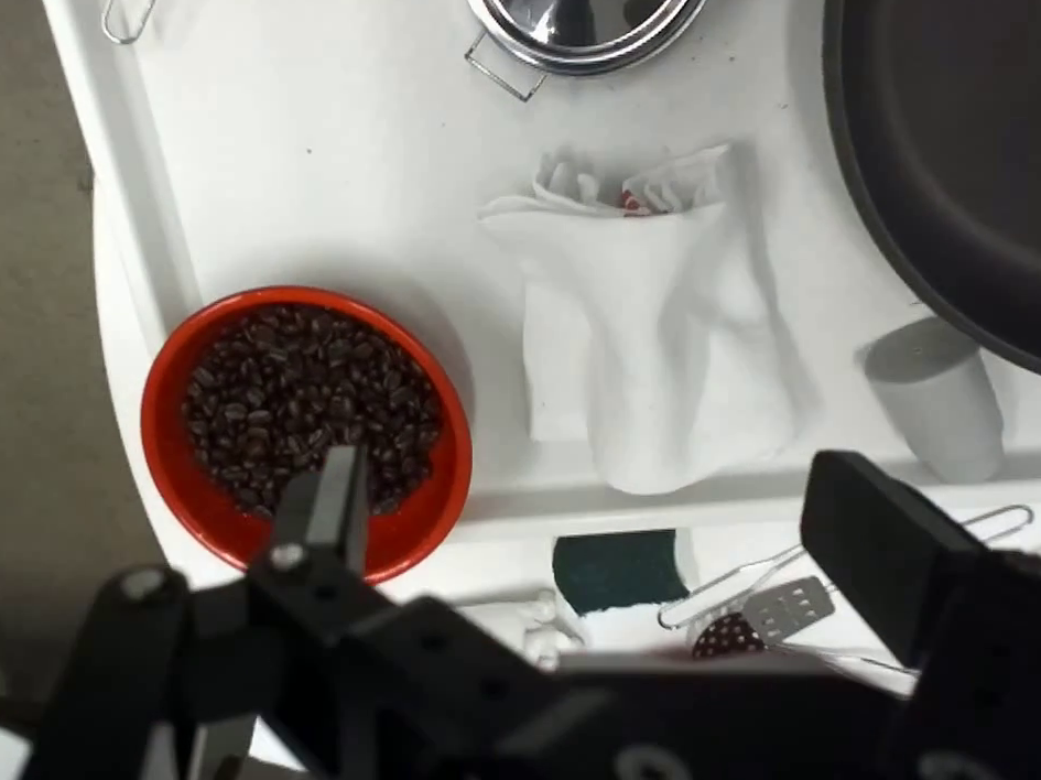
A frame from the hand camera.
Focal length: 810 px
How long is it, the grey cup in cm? ~7.9 cm
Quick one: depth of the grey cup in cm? ~35.0 cm
